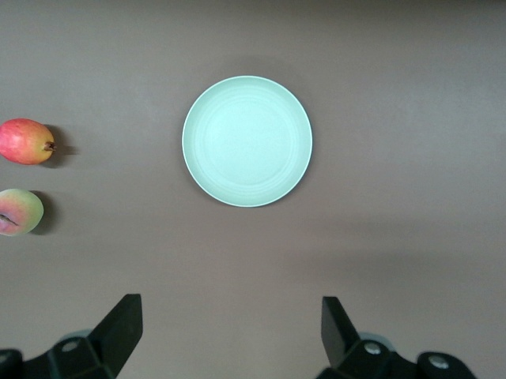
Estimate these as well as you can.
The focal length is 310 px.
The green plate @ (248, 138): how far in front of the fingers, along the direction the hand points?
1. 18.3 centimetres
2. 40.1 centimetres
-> 2
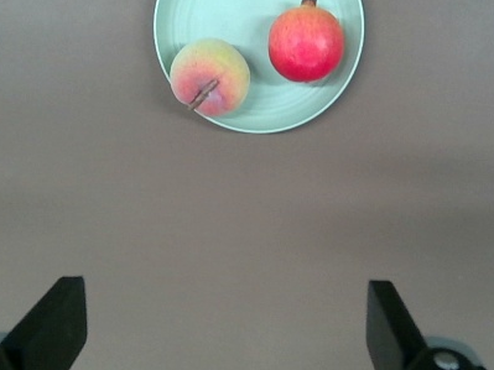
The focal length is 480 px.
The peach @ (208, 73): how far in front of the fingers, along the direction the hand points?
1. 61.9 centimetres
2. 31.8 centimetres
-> 2
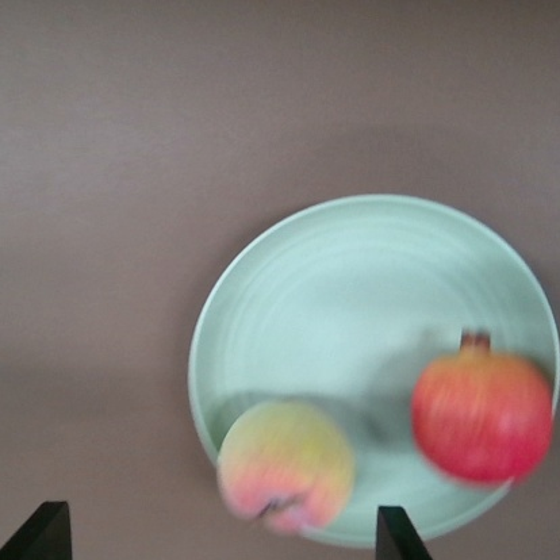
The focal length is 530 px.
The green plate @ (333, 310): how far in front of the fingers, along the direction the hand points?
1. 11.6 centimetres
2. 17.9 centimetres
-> 2
